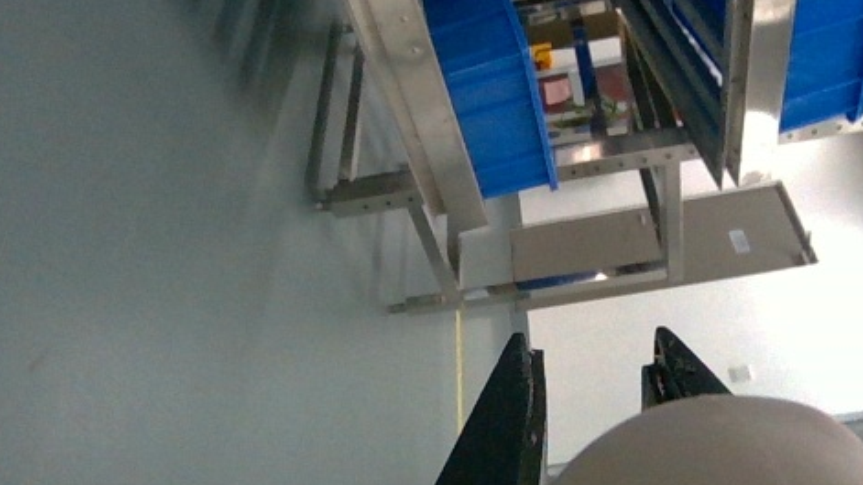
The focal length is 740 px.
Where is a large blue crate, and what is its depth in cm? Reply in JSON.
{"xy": [484, 53], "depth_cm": 117.4}
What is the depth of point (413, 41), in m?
1.086
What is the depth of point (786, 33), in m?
1.103
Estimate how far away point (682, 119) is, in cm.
149.8
